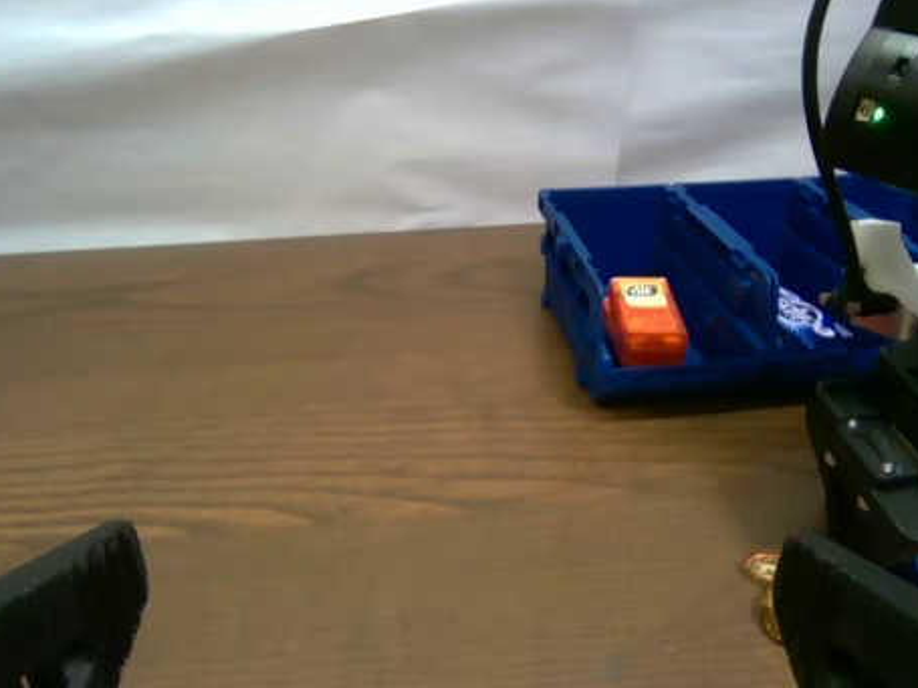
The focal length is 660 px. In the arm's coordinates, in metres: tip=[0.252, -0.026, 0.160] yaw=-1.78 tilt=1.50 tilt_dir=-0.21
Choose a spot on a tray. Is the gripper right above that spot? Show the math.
Tray: at (701, 374)
Spot straight below the gripper: below the image
Gap right in the image ≈ 0.128 m
Gap up in the image ≈ 0.251 m
Image right, in the arm's axes = (cos(yaw), sin(yaw)) = (cos(-1.78), sin(-1.78)) = (-0.208, -0.978)
Image up, in the arm's axes = (-sin(yaw), cos(yaw)) = (0.978, -0.208)
Move = gap right * image right + gap up * image up = 0.128 * (-0.208, -0.978) + 0.251 * (0.978, -0.208) = (0.219, -0.177) m
Goal = tip + move = (0.252, -0.026) + (0.219, -0.177) = (0.471, -0.203) m
Distance to move = sqrt(0.219^2 + (-0.177)^2) = 0.282 m
Lined up (within 0.02 m)? 0.282 >= 0.02, so no
